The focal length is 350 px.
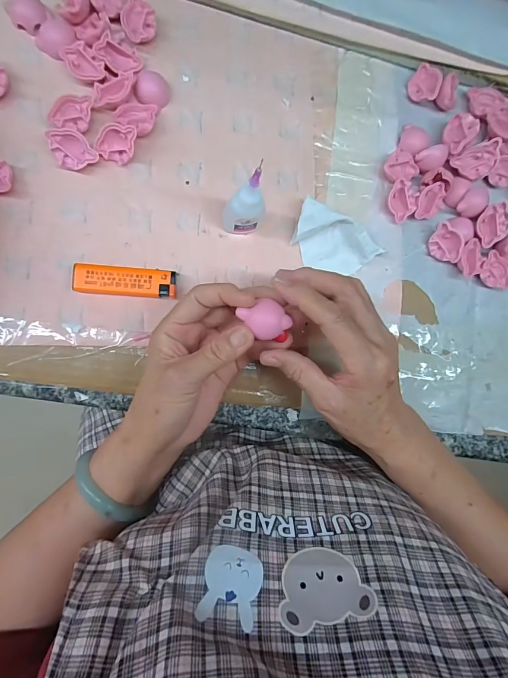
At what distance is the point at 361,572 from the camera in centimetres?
20.2

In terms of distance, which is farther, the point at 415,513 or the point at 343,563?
the point at 415,513

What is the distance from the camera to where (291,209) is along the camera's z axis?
1.065ft

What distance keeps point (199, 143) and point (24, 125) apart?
143mm

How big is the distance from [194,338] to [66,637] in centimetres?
17.7

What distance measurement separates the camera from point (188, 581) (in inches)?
7.49

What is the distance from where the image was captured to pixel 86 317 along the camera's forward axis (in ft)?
0.97

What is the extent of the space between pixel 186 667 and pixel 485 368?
0.34 metres

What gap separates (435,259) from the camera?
1.114 ft

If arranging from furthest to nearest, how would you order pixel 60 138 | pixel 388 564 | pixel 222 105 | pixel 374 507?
pixel 222 105 > pixel 60 138 > pixel 374 507 > pixel 388 564

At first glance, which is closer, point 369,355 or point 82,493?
point 369,355

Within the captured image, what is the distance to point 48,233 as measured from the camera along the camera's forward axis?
11.51 inches

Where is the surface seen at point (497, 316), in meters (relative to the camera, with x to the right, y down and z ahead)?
(0.243, -0.022, 0.353)

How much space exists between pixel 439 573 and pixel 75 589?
204mm

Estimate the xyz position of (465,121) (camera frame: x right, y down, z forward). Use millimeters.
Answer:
(194, -199, 322)

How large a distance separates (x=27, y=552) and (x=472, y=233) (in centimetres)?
45.4

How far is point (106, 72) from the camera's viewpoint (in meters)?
0.29

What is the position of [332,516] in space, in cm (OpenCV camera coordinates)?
(5.2, 11.7, 23.2)

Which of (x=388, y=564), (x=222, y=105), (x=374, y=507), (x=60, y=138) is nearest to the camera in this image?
(x=388, y=564)

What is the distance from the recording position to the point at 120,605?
7.08 inches

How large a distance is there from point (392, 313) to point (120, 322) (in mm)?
248

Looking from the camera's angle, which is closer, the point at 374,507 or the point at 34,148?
the point at 374,507

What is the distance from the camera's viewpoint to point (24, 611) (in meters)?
0.23
